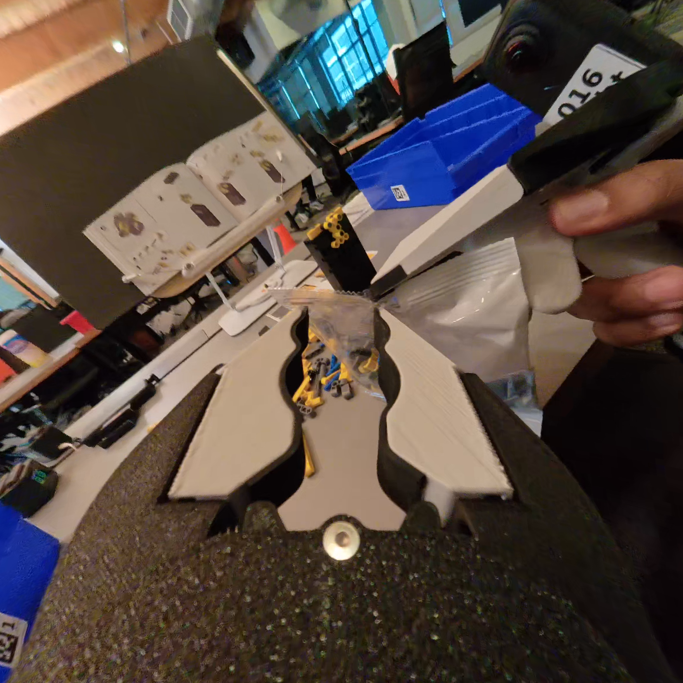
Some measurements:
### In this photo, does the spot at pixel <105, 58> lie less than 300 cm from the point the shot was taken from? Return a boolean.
false

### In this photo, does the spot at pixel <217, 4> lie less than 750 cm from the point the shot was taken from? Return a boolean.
true

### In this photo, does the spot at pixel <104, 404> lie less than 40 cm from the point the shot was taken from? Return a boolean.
false

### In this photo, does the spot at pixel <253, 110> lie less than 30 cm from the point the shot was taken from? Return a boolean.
false

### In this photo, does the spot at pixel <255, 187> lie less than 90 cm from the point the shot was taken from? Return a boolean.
true

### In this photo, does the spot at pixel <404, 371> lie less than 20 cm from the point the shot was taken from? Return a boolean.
true

